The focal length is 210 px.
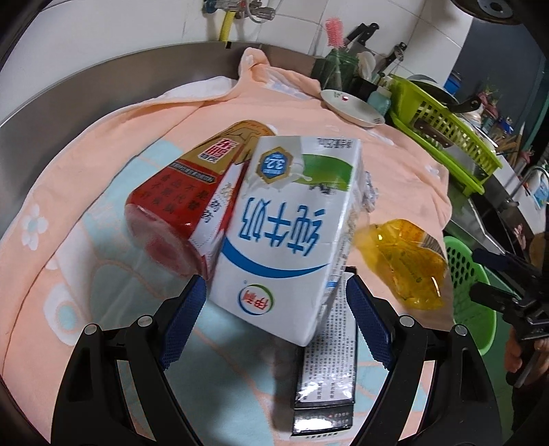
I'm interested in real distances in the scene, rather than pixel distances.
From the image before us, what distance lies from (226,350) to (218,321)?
0.071 ft

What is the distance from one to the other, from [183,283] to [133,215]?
0.06 metres

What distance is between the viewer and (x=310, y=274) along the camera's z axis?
0.09 metres

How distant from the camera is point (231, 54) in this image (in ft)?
1.19

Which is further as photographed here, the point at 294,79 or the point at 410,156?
the point at 294,79

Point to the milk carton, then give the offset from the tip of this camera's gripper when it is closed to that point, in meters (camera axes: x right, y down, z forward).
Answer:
[288,237], offset (0.006, -0.027, -0.030)

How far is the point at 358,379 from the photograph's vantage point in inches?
4.74

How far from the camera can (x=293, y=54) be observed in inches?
17.87

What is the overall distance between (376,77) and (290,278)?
680mm

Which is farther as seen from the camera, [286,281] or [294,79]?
[294,79]

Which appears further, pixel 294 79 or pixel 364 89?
pixel 364 89

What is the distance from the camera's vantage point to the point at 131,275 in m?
0.13

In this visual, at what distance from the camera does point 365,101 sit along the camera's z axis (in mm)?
540

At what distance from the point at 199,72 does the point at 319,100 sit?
29.9 cm

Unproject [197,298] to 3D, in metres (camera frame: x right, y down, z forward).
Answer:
(-0.041, 0.040, 0.099)

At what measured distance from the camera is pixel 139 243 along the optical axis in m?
0.14

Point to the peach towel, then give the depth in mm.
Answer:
(103, 144), 167 mm

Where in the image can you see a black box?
(328, 371)

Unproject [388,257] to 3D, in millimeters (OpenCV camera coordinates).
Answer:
(108, 35, 182)

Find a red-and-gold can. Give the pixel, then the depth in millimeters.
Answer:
(192,202), 104 millimeters

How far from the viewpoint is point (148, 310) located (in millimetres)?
118
